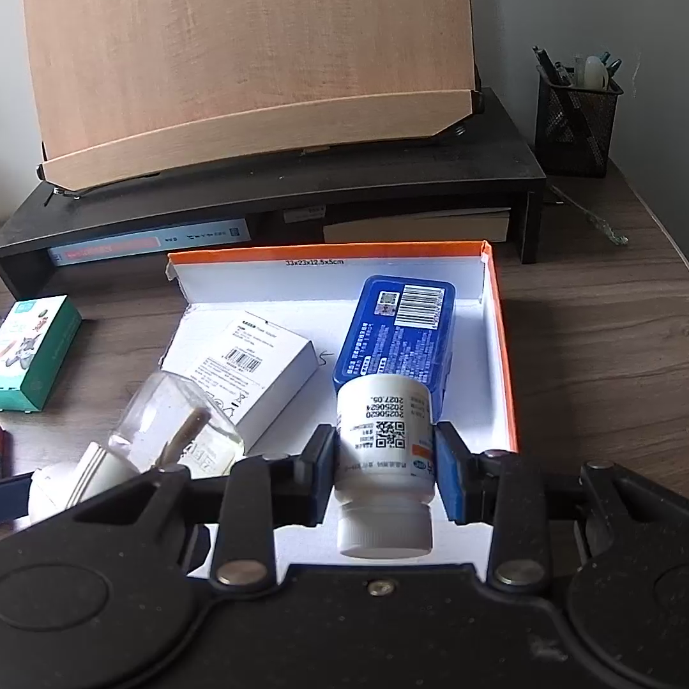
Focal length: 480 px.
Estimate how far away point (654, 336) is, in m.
0.296
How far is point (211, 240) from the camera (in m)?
0.410
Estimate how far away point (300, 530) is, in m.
0.229
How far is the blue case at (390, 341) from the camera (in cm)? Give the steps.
Real size ≈ 6.1 cm
Edges: (347, 332), (450, 354)
Size in pixels = √((450 - 347)² + (354 - 332)²) = 105 px
Depth = focal length · real size / size in pixels = 480 · 6.1 / 105 = 27.9 cm
